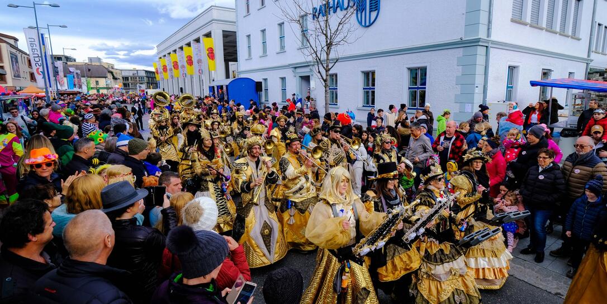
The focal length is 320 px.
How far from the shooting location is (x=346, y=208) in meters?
3.40

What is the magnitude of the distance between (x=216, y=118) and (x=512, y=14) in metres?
12.0

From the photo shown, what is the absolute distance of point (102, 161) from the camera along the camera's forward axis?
5285mm

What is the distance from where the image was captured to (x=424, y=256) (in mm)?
3689

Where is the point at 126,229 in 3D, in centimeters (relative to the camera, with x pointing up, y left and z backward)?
(-62, 140, -253)

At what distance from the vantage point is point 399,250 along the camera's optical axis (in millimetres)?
3623

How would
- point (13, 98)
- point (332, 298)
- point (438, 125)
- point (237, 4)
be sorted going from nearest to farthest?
point (332, 298) → point (438, 125) → point (13, 98) → point (237, 4)

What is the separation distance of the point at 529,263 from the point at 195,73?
35.6m

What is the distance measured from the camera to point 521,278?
4398 millimetres

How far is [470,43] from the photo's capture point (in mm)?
11055

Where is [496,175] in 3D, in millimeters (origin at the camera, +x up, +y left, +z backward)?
(-431, -3537, -5863)

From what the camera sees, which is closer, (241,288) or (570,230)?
(241,288)

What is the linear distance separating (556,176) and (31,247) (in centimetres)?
605

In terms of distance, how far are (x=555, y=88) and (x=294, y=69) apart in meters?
14.1

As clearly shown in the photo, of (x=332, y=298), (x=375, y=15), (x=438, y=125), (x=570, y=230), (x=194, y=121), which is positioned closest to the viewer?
(x=332, y=298)

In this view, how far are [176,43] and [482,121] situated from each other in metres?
47.5

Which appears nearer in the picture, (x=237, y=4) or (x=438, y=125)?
(x=438, y=125)

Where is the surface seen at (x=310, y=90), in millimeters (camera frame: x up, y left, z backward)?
(3686, -423, -19312)

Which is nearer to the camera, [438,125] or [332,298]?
[332,298]

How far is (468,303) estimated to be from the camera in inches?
145

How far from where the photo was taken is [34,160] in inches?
156

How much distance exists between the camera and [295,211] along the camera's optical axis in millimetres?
5254

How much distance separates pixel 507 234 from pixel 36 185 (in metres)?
6.48
